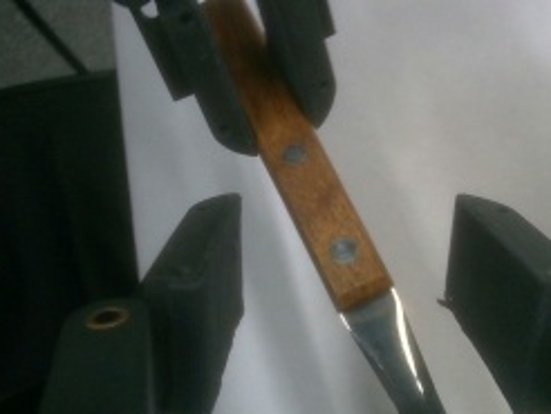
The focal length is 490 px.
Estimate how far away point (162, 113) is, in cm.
18.8
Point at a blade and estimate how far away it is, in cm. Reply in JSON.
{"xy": [377, 323], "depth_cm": 10.0}
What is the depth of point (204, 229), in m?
0.087
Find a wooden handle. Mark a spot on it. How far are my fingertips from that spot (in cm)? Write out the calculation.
Where the fingertips would meet: at (340, 225), depth ≈ 11.2 cm
Wooden handle: at (330, 227), depth ≈ 10.7 cm
Forward = object depth - fingertip depth = 10.7 - 11.2 = -0.5 cm
Right of the fingertips ≈ -0.3 cm
Down from the fingertips ≈ 0.0 cm
Straight-line distance = √(forward² + right² + down²) = √((-0.5)² + (-0.3)² + 0.0²) = 0.6 cm
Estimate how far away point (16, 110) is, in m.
0.331
